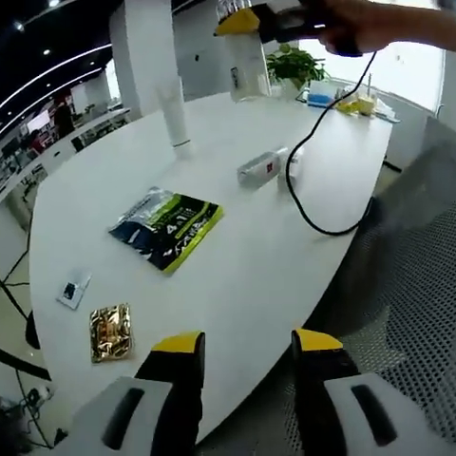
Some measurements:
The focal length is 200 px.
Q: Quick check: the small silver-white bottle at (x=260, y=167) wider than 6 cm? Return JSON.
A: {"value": false}
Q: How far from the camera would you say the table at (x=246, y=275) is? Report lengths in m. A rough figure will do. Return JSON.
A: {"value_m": 0.20}
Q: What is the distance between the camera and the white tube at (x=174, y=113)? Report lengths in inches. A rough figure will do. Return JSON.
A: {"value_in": 13}
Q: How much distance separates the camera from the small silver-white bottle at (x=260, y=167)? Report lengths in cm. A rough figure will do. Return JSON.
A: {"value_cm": 30}
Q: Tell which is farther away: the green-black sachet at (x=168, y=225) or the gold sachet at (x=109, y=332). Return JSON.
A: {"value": "green-black sachet"}
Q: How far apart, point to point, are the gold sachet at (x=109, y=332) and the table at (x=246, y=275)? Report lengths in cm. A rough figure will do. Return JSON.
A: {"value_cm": 16}
